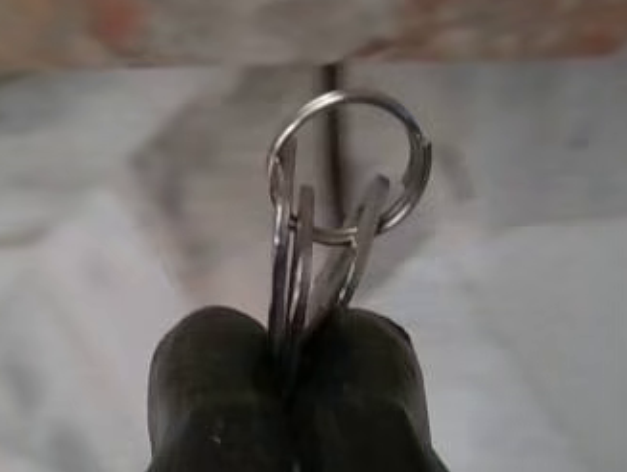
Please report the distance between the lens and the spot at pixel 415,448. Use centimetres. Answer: 6.8 cm
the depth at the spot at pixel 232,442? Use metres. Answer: 0.067 m
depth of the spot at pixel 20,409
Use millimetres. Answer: 769 mm
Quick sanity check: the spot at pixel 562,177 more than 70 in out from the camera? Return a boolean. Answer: false
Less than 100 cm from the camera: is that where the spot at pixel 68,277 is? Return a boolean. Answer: true
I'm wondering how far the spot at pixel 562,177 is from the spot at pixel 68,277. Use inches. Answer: 20.8 in
